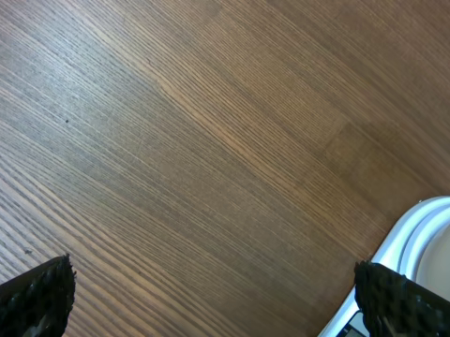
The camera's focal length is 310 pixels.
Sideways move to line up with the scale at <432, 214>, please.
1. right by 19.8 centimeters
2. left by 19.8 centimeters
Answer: 1
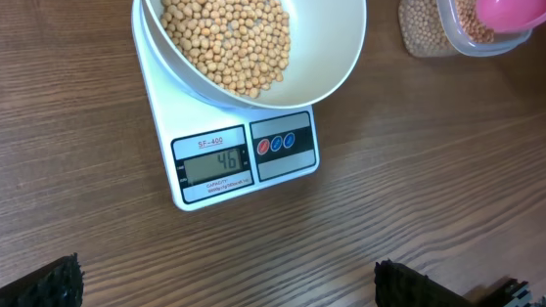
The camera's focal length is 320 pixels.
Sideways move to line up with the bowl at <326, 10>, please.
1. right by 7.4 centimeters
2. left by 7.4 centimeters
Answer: 1
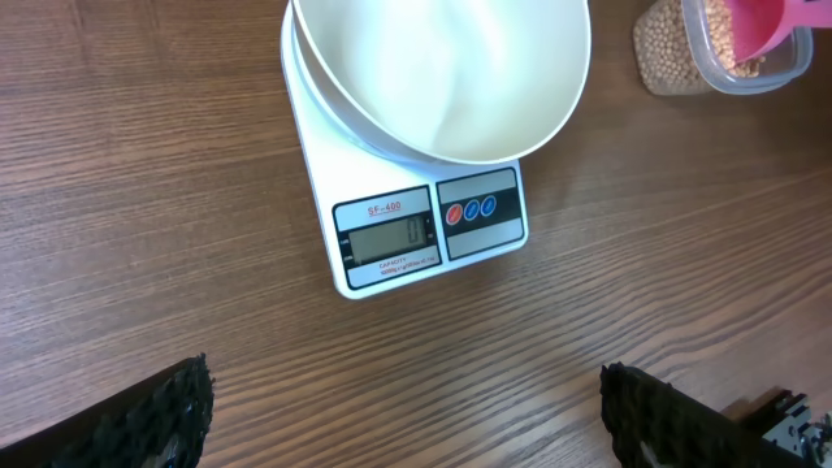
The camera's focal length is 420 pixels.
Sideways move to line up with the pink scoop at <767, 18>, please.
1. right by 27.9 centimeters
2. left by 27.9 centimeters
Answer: 1
